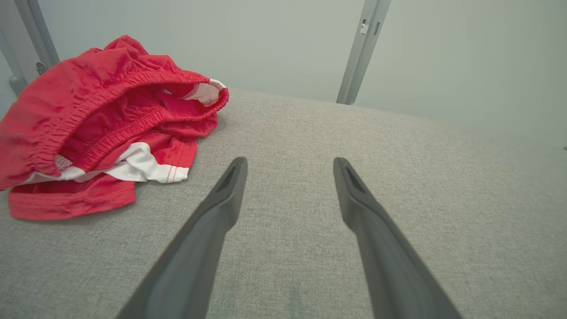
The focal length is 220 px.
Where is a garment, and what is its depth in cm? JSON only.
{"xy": [102, 123], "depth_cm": 18.8}
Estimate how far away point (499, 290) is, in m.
0.170
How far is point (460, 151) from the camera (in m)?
0.326
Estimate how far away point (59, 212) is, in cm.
16.0
